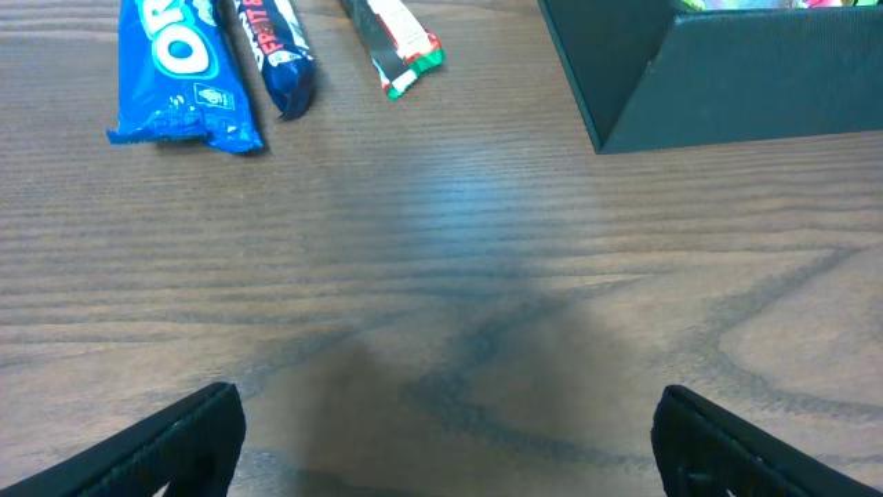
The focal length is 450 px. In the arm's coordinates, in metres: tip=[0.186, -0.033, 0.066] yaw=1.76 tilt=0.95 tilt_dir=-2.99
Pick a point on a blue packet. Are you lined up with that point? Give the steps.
Blue packet: pixel (268, 20)
Spot straight below the gripper: (428, 441)
Gap right in the image ≈ -0.085 m
Gap up in the image ≈ 0.188 m
Image right, in the arm's axes = (cos(yaw), sin(yaw)) = (cos(1.76), sin(1.76)) = (-0.188, 0.982)
Image up, in the arm's axes = (-sin(yaw), cos(yaw)) = (-0.982, -0.188)
Move = gap right * image right + gap up * image up = -0.085 * (-0.188, 0.982) + 0.188 * (-0.982, -0.188) = (-0.169, -0.119) m
New position = tip + move = (0.186, -0.033) + (-0.169, -0.119) = (0.017, -0.152) m
Length of the move = sqrt((-0.169)^2 + (-0.119)^2) = 0.207 m
Lined up (within 0.02 m)? 0.207 >= 0.02, so no
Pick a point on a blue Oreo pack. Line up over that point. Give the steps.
Blue Oreo pack: pixel (182, 91)
Spot straight below the gripper: (428, 441)
Gap right in the image ≈ -0.112 m
Gap up in the image ≈ 0.137 m
Image right, in the arm's axes = (cos(yaw), sin(yaw)) = (cos(1.76), sin(1.76)) = (-0.188, 0.982)
Image up, in the arm's axes = (-sin(yaw), cos(yaw)) = (-0.982, -0.188)
Move = gap right * image right + gap up * image up = -0.112 * (-0.188, 0.982) + 0.137 * (-0.982, -0.188) = (-0.113, -0.136) m
New position = tip + move = (0.186, -0.033) + (-0.113, -0.136) = (0.073, -0.169) m
Length of the move = sqrt((-0.113)^2 + (-0.136)^2) = 0.177 m
Already lined up (within 0.02 m)? 0.177 >= 0.02, so no
